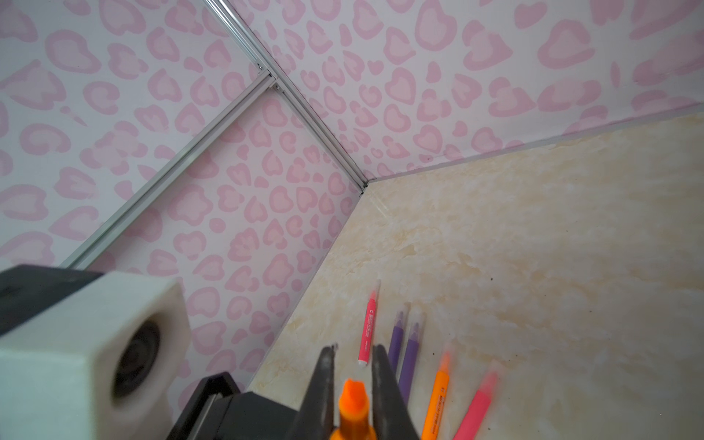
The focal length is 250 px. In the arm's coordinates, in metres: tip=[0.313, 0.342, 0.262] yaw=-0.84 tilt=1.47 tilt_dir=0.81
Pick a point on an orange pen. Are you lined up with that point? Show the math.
Orange pen: pixel (354, 405)
Spot straight below the gripper: (347, 361)
Error right in the image ~ 0.015 m
Error up in the image ~ -0.021 m
Image right, in the arm's axes = (cos(yaw), sin(yaw)) = (cos(-0.84), sin(-0.84)) = (0.667, -0.745)
Image up, in the arm's axes = (-sin(yaw), cos(yaw)) = (0.745, 0.667)
Move = error right * image right + error up * image up = 0.015 * (0.667, -0.745) + (-0.021) * (0.745, 0.667) = (-0.006, -0.025) m
Goal = tip + move = (0.313, 0.342) + (-0.006, -0.025) = (0.307, 0.317) m
Distance to move = sqrt((-0.006)**2 + (-0.025)**2) = 0.026 m
Lined up (within 0.02 m)? 0.026 >= 0.02, so no
